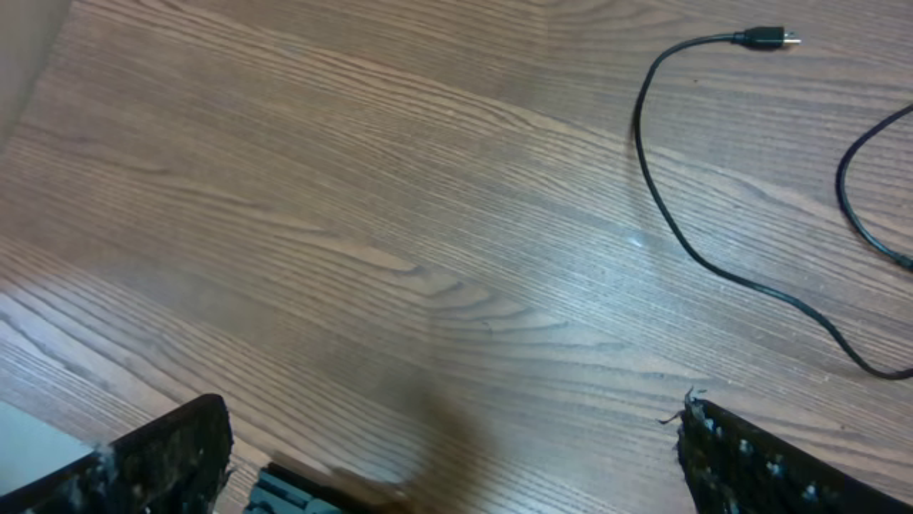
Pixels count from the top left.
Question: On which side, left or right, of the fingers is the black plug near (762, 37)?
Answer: right

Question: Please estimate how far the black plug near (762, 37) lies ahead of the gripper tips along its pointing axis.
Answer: 35.2 centimetres

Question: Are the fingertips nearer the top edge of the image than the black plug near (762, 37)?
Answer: no

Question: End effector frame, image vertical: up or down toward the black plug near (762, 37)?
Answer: up

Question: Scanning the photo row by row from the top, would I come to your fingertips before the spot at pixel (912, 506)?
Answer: yes

